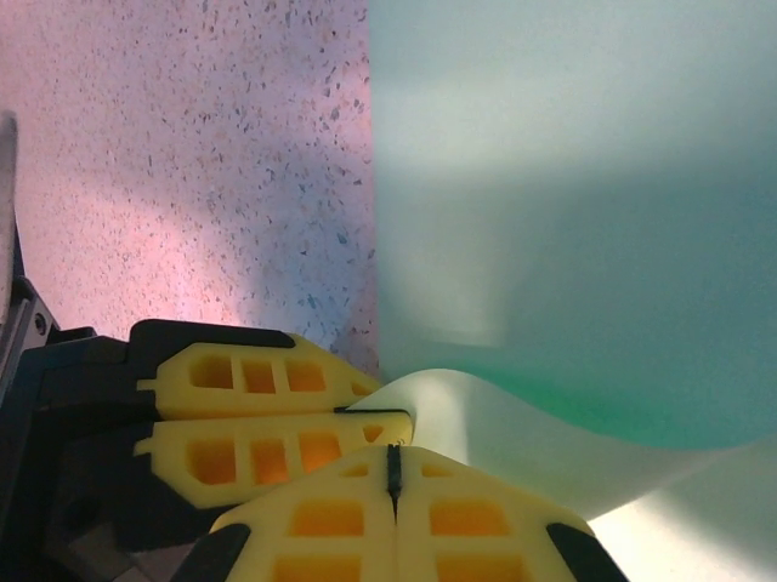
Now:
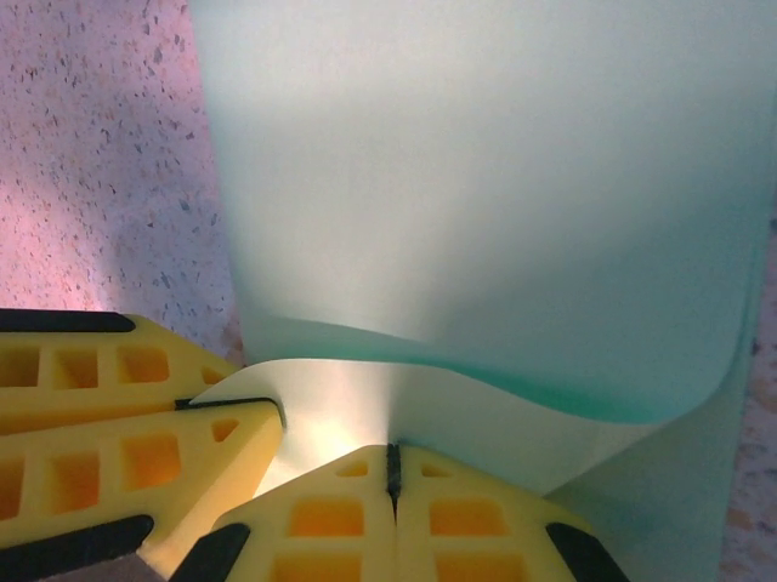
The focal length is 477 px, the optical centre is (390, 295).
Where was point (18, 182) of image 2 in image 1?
[173, 205]
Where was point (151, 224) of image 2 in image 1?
[304, 252]
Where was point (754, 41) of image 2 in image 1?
out of view
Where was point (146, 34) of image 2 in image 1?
[326, 96]
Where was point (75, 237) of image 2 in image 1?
[223, 256]
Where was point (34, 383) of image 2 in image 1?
[231, 386]
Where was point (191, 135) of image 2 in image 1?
[358, 181]
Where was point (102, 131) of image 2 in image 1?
[267, 170]
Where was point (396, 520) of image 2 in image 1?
on the gripper
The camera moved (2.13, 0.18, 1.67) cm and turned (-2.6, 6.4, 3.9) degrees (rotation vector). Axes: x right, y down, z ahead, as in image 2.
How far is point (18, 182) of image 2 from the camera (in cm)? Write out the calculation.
Match in image 1: (173, 205)
Lens distortion: small
Without the rotation = (173, 205) rotated by (2.6, -6.4, -3.9) degrees = (96, 194)
Shift in x = 96 - 18 = 78 px
Pixels from centre = 96 - 390 = -294 px
Depth = (focal length * move right - pixels from centre * move ahead) / shift = (477 * 2.13 - (-294) * 1.67) / 78 = (1016.01 - (-490.98)) / 78 = 1506.99 / 78 = 19.3 cm
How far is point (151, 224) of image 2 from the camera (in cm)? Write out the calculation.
Match in image 1: (304, 252)
Lens distortion: small
Without the rotation = (304, 252) rotated by (2.6, -6.4, -3.9) degrees = (243, 237)
Shift in x = 243 - 151 = 92 px
Pixels from centre = 243 - 390 = -147 px
Depth = (focal length * move right - pixels from centre * move ahead) / shift = (477 * 2.13 - (-147) * 1.67) / 92 = (1016.01 - (-245.49)) / 92 = 1261.5 / 92 = 13.7 cm
